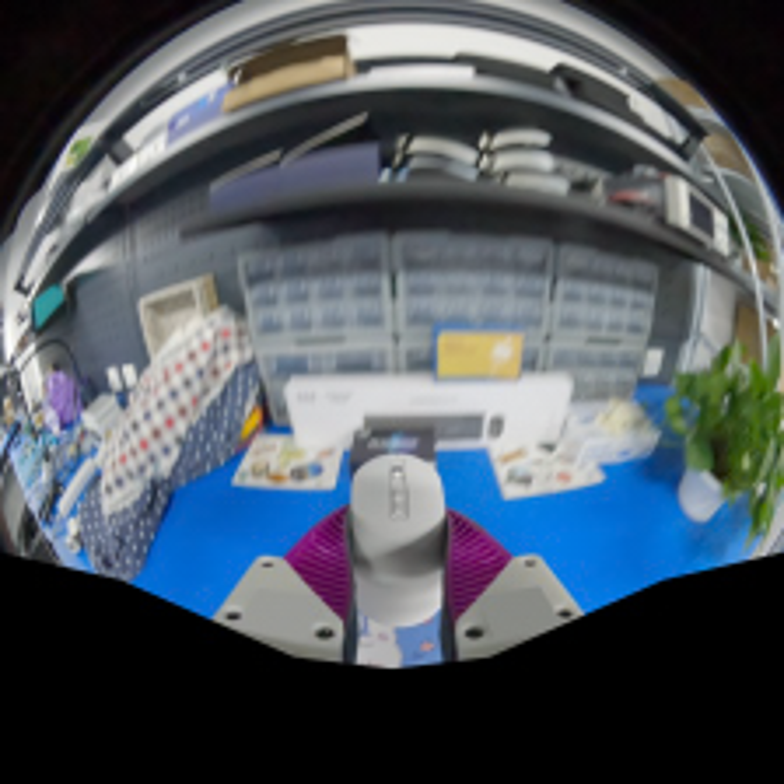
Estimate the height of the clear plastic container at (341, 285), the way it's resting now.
36.8 centimetres
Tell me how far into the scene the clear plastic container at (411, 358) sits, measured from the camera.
56.0 centimetres
